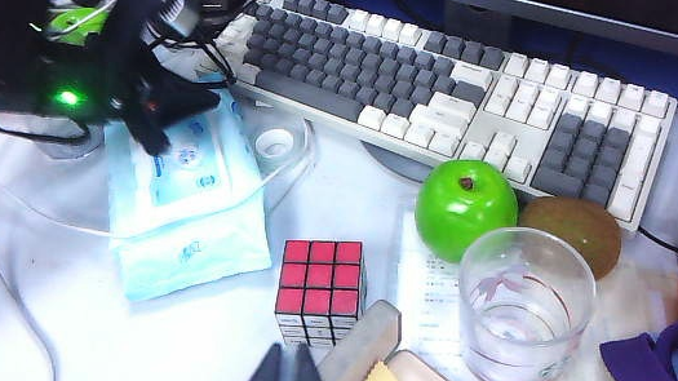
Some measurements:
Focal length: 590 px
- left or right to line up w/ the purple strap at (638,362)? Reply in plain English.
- Relative to my fingers, the purple strap at (638,362) is on my right.
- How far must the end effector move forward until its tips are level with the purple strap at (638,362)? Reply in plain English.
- In the gripper's forward direction, the gap from the tips to the purple strap at (638,362) measures 0.167 metres.
